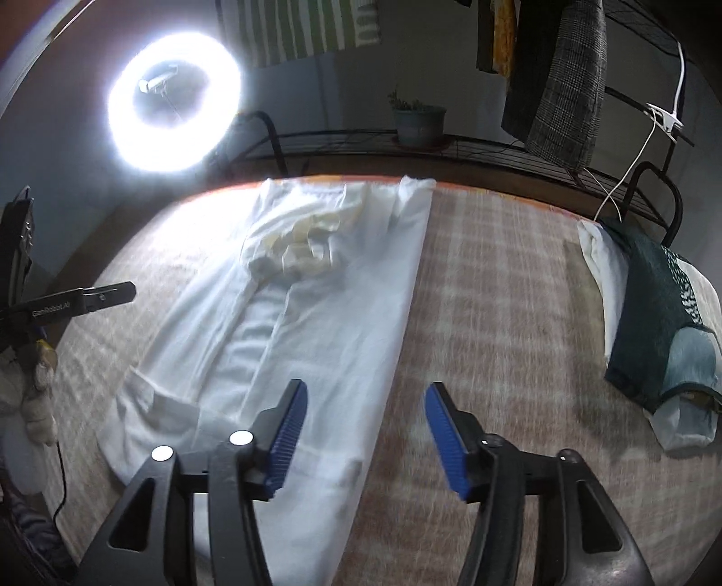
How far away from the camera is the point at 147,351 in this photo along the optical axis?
237mm

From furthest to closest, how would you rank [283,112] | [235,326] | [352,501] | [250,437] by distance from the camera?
[283,112]
[235,326]
[352,501]
[250,437]

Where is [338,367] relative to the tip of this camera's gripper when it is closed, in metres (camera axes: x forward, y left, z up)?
(0.076, 0.019, -0.004)

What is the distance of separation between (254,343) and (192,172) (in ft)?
1.60

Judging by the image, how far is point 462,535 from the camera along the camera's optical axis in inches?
4.94

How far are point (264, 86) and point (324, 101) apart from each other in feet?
1.13

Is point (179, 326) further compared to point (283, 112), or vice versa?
point (283, 112)

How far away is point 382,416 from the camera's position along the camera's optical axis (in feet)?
0.58

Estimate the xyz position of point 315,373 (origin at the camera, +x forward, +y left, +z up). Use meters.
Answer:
(0.205, 0.036, -0.046)

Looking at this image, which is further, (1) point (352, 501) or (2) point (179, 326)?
(2) point (179, 326)

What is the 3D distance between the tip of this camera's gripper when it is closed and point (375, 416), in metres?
0.06

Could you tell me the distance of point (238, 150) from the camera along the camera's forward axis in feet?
2.71

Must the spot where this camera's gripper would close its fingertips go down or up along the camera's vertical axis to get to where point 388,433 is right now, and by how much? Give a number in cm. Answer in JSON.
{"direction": "down", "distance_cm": 4.5}

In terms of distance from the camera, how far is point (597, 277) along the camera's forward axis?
0.650 ft

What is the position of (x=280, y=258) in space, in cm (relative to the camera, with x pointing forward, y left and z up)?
(26.7, 8.2, 5.6)

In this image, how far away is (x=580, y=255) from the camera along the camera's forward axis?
0.825ft

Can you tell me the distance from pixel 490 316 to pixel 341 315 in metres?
0.13

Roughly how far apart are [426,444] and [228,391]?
0.16 meters

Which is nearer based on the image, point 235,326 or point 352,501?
point 352,501

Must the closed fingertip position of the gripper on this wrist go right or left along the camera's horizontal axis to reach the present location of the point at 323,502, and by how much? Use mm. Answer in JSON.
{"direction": "left", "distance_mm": 25}

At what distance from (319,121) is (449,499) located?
1.50 metres

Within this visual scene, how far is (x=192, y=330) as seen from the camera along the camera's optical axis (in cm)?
24.6

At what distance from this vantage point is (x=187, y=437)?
0.18 meters

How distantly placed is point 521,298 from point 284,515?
0.27 meters

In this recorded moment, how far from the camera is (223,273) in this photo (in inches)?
11.43

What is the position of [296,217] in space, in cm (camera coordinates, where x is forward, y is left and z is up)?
(32.4, 8.1, 11.9)

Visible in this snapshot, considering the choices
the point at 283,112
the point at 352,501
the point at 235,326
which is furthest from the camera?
the point at 283,112
